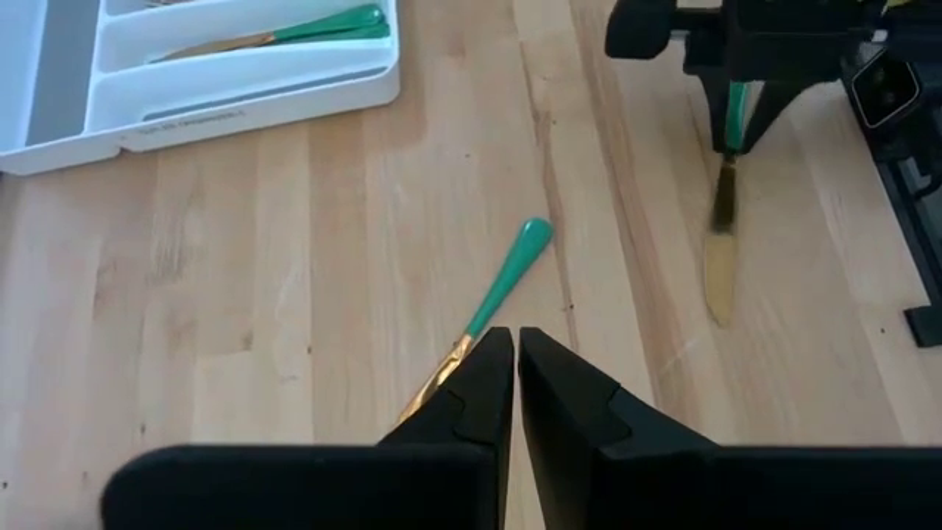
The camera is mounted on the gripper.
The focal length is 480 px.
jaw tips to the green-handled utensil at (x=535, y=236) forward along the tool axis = 24.0 cm
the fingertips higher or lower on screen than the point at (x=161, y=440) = Higher
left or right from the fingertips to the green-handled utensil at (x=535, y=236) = Right
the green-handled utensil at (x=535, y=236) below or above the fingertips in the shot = Above
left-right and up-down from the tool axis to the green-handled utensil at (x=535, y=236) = Right 3.3 cm, down 4.1 cm
